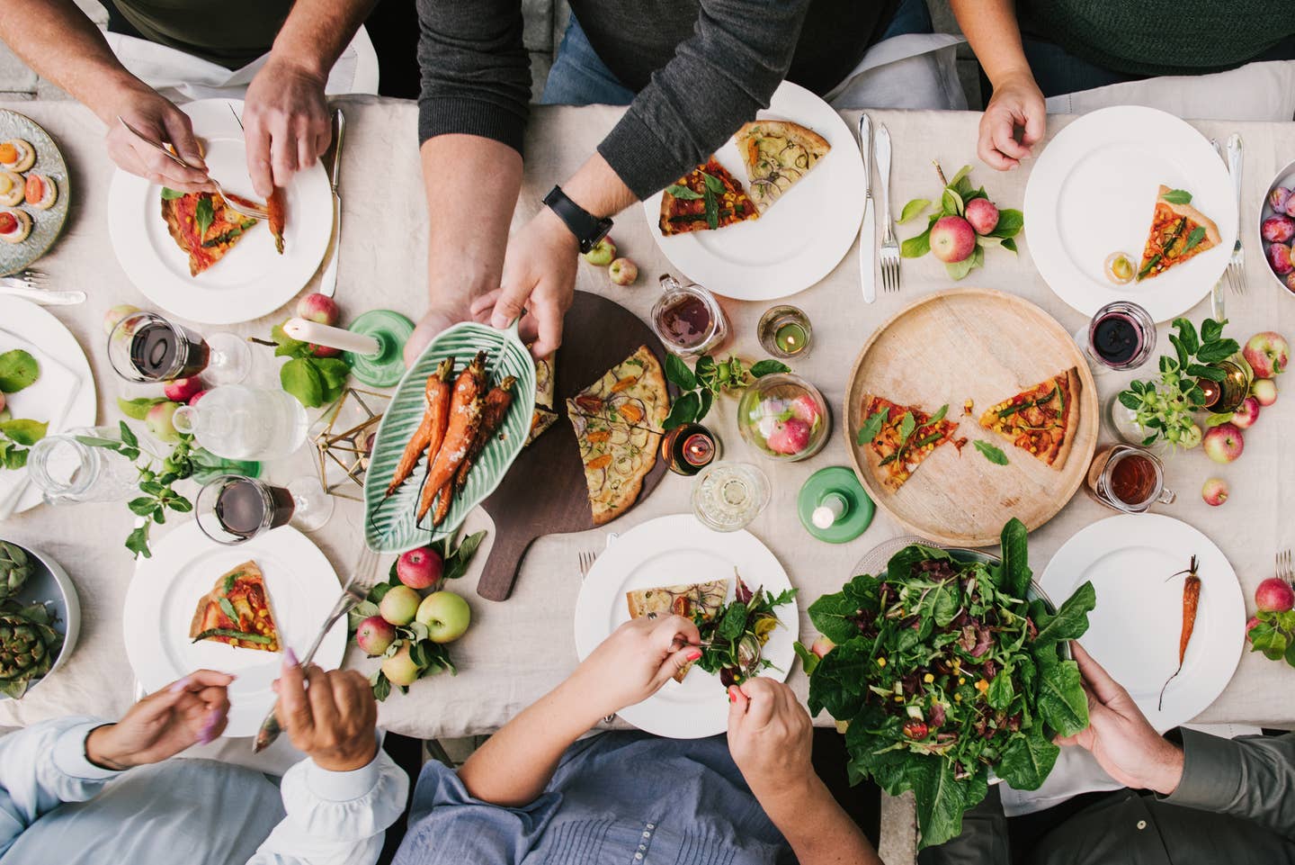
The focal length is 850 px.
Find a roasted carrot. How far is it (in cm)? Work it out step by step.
Pixel: (456, 432)
Edge pixels: (421, 521), (485, 353)
Apparent size = sqrt((485 - 421)^2 + (521 - 353)^2) = 180 px
True size ≈ 18.1 cm
Distance = focal length * true size / apparent size = 850 * 18.1 / 180 = 85.5 cm
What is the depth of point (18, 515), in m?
0.98
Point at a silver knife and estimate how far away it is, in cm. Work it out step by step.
Pixel: (868, 214)
Edge pixels: (865, 114), (869, 302)
Apparent size = sqrt((869 - 865)^2 + (302 - 114)^2) = 188 px
True size ≈ 21.7 cm
Distance = focal length * true size / apparent size = 850 * 21.7 / 188 = 98.1 cm
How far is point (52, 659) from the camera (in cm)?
95.5
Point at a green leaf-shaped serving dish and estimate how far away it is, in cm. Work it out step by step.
Pixel: (408, 418)
Edge pixels: (377, 550), (514, 324)
Apparent size = sqrt((514 - 377)^2 + (550 - 324)^2) = 264 px
True size ≈ 27.2 cm
Distance = focal length * true size / apparent size = 850 * 27.2 / 264 = 87.6 cm
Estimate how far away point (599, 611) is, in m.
0.96
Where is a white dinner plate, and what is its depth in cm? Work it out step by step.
Pixel: (253, 252)
Edge pixels: (111, 234), (330, 231)
Apparent size = sqrt((330 - 111)^2 + (234 - 231)^2) = 219 px
True size ≈ 25.6 cm
Distance = focal length * true size / apparent size = 850 * 25.6 / 219 = 99.4 cm
